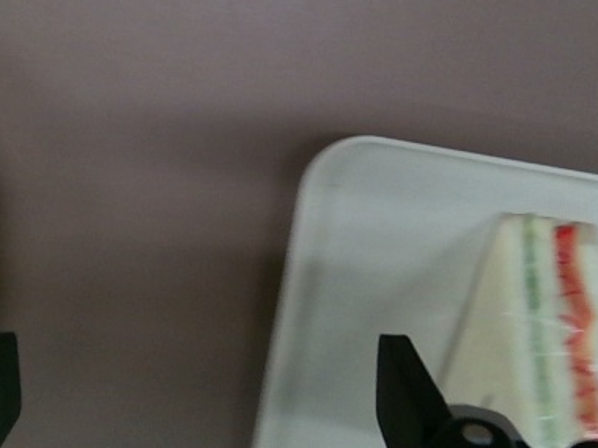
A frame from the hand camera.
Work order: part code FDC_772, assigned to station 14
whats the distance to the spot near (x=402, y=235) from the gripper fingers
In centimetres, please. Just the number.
19.4

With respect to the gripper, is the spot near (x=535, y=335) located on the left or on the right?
right

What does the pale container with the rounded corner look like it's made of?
Plastic, by the look of it

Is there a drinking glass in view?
No

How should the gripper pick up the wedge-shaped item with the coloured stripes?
Gently, without squeezing hard

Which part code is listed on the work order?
FDC_772

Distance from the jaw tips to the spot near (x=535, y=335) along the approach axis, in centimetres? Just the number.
12.2

